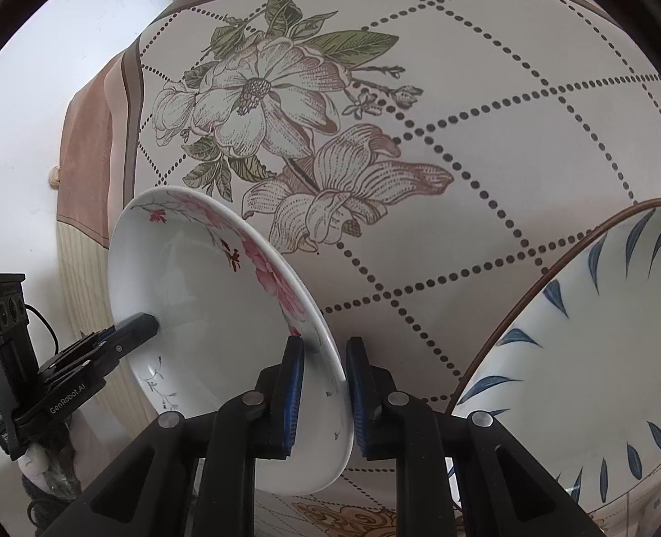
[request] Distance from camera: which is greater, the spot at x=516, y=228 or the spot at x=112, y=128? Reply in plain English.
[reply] The more distant is the spot at x=112, y=128.
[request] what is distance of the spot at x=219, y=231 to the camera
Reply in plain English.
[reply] I'd say 13.3 centimeters.
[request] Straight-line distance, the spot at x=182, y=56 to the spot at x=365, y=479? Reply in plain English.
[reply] approx 31.4 centimeters
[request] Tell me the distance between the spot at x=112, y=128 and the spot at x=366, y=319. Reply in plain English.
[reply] The distance is about 27.9 centimeters.
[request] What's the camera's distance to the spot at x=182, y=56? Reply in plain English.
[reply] It's about 12.8 centimeters away.
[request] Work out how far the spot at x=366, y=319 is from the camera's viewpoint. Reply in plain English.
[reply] It's 12.0 centimeters away.
